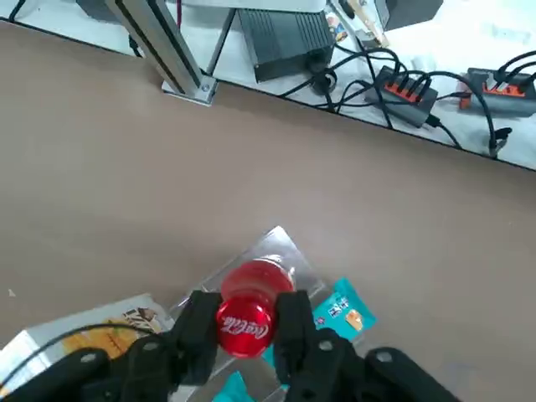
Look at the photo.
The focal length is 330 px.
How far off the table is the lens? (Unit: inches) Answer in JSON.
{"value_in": 18.9}
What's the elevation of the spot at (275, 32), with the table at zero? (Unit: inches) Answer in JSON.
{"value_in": 2.1}
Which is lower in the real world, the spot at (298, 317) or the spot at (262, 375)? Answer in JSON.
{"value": "spot at (262, 375)"}
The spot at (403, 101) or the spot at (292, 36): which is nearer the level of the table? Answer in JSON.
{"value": "spot at (403, 101)"}
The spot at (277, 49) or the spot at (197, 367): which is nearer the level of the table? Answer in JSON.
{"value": "spot at (277, 49)"}
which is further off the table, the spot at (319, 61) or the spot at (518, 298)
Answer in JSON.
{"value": "spot at (319, 61)"}
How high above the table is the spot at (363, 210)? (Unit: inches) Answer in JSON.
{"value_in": 0.0}
